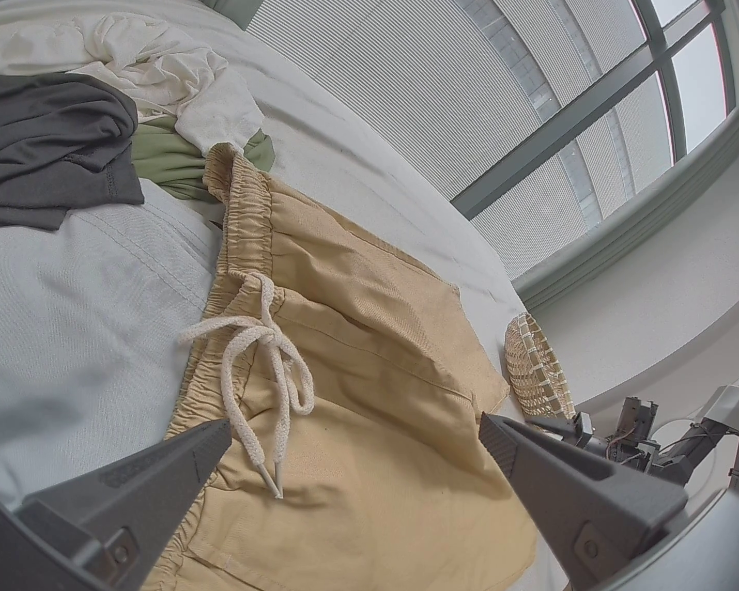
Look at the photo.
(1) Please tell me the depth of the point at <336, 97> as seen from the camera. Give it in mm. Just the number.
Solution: 943
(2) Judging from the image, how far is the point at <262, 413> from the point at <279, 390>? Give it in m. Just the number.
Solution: 0.018
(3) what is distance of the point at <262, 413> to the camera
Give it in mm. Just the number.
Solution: 143
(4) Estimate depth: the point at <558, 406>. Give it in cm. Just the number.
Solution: 40.0
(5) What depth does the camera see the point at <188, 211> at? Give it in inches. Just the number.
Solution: 6.3
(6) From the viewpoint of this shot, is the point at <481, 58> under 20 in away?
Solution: no
